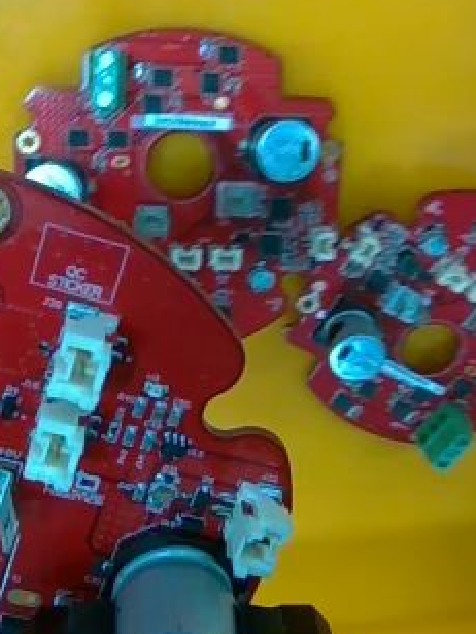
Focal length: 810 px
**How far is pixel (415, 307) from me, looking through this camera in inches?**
9.7 inches.

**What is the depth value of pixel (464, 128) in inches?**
9.4 inches.

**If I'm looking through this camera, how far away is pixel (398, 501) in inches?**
11.5 inches.

